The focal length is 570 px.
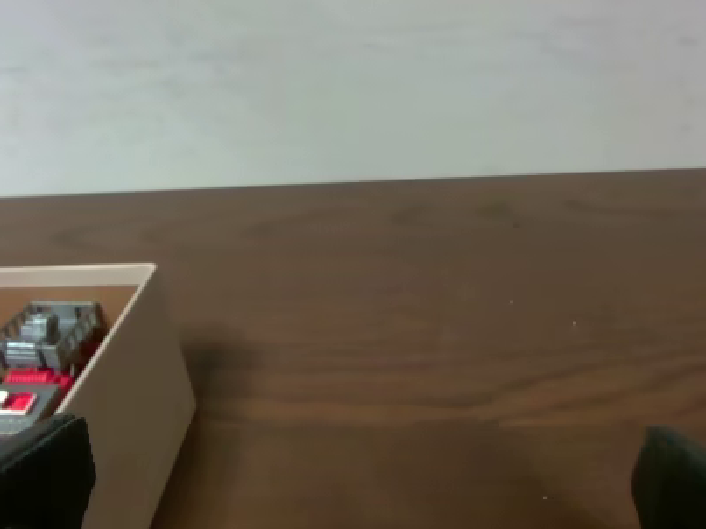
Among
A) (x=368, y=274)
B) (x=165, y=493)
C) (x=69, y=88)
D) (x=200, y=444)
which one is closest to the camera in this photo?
(x=165, y=493)

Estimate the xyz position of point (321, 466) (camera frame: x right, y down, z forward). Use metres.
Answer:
(-0.017, 0.106, 0.298)

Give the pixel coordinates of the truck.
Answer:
(20, 384)

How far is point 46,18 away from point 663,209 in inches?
24.00

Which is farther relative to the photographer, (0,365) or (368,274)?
(368,274)

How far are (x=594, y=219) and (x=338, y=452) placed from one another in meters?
0.333

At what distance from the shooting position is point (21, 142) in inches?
24.14

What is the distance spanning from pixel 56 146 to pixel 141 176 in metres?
0.093

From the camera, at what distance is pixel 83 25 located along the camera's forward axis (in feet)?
1.791

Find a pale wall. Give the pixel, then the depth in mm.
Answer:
[360, 53], 545 mm

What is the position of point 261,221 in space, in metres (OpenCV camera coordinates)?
(-0.087, -0.041, 0.546)

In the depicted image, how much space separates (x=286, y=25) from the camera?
53.6cm

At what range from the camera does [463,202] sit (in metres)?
0.552

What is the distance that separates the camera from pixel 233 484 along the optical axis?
0.292m

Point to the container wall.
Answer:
[132, 393]

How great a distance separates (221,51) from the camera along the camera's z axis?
55.2 centimetres

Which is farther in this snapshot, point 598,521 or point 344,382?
point 344,382

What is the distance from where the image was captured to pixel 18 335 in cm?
27.5

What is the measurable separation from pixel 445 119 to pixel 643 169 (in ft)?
0.707

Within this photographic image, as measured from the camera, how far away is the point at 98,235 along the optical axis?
0.544 metres
